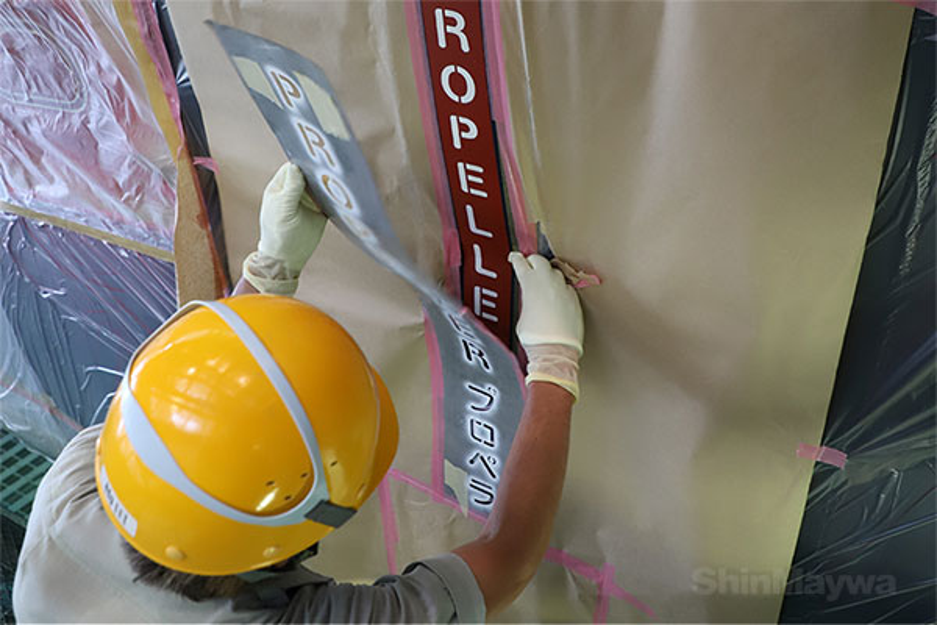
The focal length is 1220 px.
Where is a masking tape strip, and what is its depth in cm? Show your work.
Location: (550, 553)
Edge pixels: (388, 472), (656, 616)
Apparent size = sqrt((656 - 388)^2 + (616 - 472)^2) = 304 px
Actual size: about 37.0 cm
Distance from the camera = focal length * actual size / apparent size = 1220 * 37.0 / 304 = 148.5 cm
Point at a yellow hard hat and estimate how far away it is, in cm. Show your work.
Location: (242, 436)
Edge pixels: (111, 517), (364, 358)
Apparent size = sqrt((364 - 111)^2 + (517 - 358)^2) = 299 px
Actual size: about 27.3 cm
Distance from the camera = focal length * actual size / apparent size = 1220 * 27.3 / 299 = 111.4 cm
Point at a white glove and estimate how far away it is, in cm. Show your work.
Location: (548, 322)
Edge pixels: (533, 255), (575, 397)
Apparent size = sqrt((575 - 533)^2 + (397 - 255)^2) = 148 px
Actual size: about 15.3 cm
Distance from the camera = focal length * actual size / apparent size = 1220 * 15.3 / 148 = 126.1 cm
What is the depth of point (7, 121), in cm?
169.6
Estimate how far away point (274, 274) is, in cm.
141.6
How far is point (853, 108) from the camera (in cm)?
102.7
